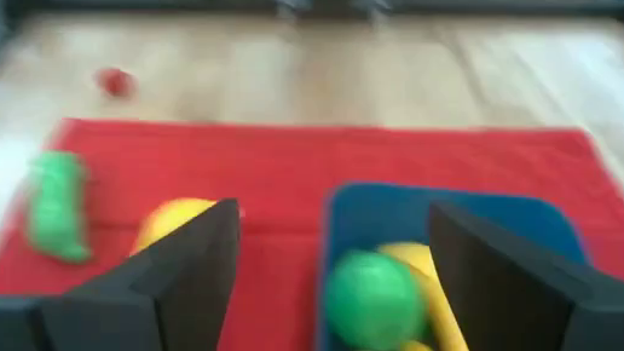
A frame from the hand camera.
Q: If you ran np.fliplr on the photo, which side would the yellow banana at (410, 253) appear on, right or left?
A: Left
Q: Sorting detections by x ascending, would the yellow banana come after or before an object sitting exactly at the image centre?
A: After
